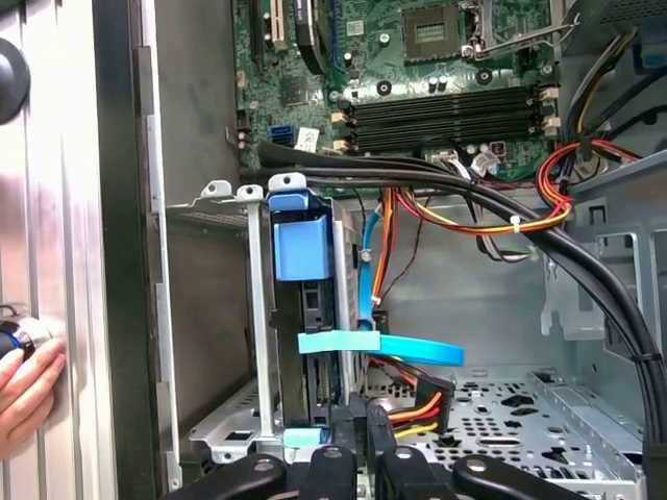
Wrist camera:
[request] For the log: distance between the disk at [304, 314] and pixel [23, 231]?
[reply] 35.6 cm
[request] I need to know: is pixel [464, 396] over 20 cm from the camera? (yes/no)
[reply] Yes
[request] What's the depth to pixel [152, 454]?
[reply] 17.9 cm
[request] Identify whichever of pixel [413, 79] and the disk at [304, 314] lies farther from the camera.
[reply] Pixel [413, 79]
[request] need distance pixel [413, 79] to pixel [464, 396]
[reply] 23.7 cm
[request] Estimate, in the real 3D scene, the distance from pixel [475, 269] to pixel [6, 275].
[reply] 43.7 cm
[request] hey which is further back, pixel [260, 138] or pixel [6, 275]
[reply] Pixel [6, 275]
[request] Pixel [475, 269] is how far from the camera?
[reply] 32.5 cm
